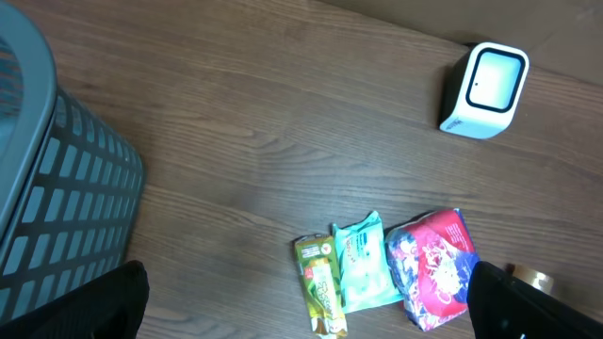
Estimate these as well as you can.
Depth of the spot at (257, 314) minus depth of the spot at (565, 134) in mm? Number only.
-82
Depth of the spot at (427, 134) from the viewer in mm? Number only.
502
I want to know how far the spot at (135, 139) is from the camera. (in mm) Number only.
465
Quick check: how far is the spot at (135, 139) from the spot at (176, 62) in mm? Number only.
139
